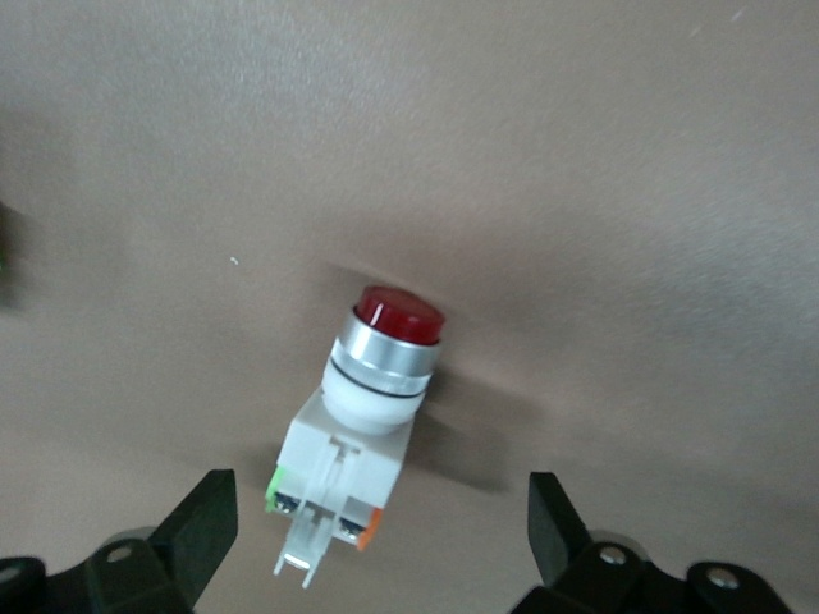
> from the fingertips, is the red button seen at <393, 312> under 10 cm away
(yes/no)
Yes.
